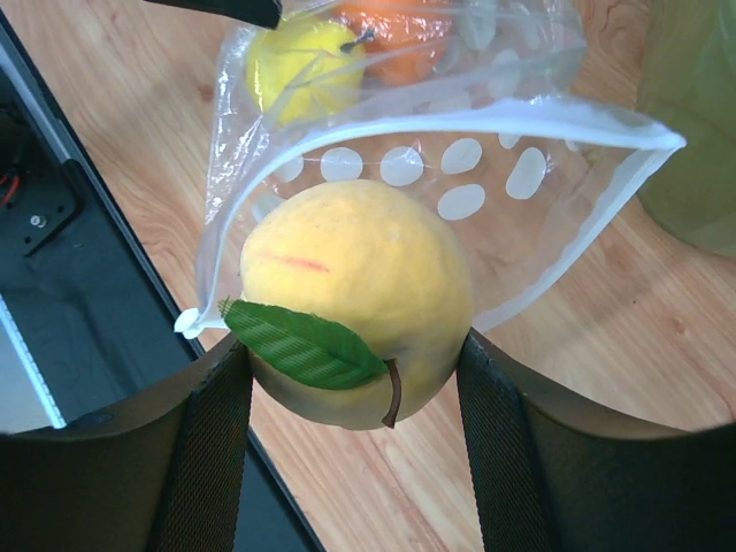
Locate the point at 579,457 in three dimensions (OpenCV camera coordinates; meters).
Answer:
(0.030, 0.026, 0.062)

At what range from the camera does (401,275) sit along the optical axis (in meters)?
0.12

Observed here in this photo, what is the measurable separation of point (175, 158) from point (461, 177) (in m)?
0.23

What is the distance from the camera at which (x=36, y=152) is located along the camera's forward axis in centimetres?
38.2

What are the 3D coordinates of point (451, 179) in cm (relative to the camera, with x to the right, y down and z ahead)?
(5.9, -6.3, 29.7)

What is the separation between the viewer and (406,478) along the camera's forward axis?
0.932ft

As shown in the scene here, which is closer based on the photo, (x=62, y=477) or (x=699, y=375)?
(x=62, y=477)

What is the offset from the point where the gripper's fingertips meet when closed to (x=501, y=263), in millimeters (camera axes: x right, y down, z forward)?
(89, -27, 132)

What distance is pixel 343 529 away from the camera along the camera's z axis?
0.29 meters

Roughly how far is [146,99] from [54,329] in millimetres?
205

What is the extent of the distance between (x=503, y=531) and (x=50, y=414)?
0.38 m

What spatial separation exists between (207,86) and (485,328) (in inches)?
11.25

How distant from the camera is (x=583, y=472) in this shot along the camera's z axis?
0.199ft

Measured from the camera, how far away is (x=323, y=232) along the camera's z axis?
0.12m

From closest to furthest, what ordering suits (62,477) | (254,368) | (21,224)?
(62,477), (254,368), (21,224)

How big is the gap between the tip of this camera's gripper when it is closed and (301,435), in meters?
0.18

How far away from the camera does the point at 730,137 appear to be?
0.462ft

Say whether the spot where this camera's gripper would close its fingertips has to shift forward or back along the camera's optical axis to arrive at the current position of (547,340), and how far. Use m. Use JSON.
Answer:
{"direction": "forward", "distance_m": 0.124}

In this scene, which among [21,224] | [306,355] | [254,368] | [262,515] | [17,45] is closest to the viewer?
[306,355]

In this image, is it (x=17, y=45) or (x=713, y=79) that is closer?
(x=713, y=79)

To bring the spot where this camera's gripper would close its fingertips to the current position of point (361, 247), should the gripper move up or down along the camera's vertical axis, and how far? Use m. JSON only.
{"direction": "up", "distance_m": 0.027}

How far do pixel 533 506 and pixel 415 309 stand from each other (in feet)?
0.18

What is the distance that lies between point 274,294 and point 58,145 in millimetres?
384

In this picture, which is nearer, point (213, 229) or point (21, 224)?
point (213, 229)

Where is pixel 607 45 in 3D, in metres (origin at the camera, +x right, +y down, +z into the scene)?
(0.159, -0.148, 0.285)

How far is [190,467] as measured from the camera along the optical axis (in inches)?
3.20

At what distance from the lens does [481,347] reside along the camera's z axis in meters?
0.12
